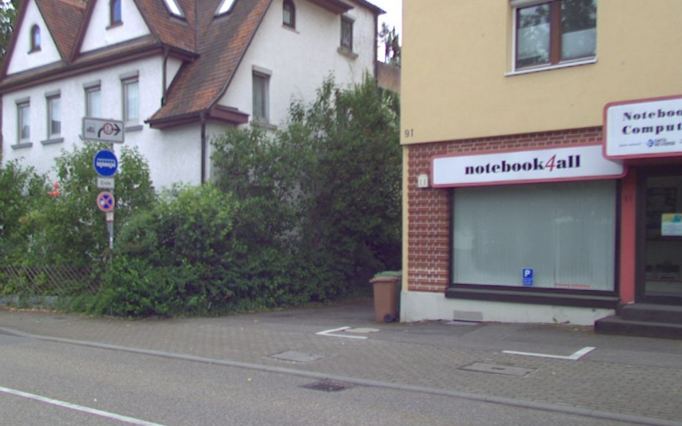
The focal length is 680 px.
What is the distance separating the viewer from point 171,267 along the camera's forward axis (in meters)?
14.5

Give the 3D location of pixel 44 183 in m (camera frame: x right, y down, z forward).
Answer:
(-8.66, -0.86, 18.97)

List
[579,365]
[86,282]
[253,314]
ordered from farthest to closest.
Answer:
[253,314]
[86,282]
[579,365]

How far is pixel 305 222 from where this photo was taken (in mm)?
17408

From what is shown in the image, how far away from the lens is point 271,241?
1668 centimetres

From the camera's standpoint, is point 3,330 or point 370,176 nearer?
point 3,330

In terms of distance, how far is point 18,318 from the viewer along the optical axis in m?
15.8

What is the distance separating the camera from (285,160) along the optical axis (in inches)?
652

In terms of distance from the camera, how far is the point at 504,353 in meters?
10.3

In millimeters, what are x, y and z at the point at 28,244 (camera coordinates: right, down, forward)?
(-8728, 823, 18046)

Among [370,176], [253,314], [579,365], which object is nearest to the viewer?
[579,365]

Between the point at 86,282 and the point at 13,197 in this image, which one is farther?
the point at 13,197

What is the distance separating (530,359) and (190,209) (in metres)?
7.63

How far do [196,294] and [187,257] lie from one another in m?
0.83

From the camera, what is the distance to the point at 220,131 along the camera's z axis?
678 inches

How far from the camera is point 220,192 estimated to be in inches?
669

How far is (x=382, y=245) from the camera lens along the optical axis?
22.7m

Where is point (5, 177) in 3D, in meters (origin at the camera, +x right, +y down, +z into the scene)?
(-11.43, -1.23, 21.97)

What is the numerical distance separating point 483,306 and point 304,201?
5793 mm

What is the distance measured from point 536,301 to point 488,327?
3.12 feet

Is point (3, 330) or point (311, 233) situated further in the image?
point (311, 233)

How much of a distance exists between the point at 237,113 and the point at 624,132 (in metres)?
9.82

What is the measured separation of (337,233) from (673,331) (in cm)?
1038
